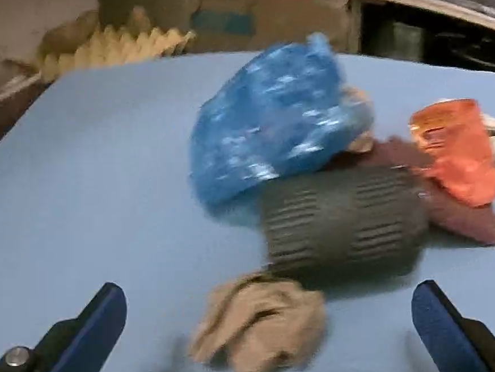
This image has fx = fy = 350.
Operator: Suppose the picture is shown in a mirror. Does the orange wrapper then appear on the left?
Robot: yes
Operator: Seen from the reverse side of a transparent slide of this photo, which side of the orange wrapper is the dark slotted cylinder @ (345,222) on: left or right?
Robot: right
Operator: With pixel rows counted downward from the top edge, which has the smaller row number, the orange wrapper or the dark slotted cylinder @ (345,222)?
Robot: the orange wrapper
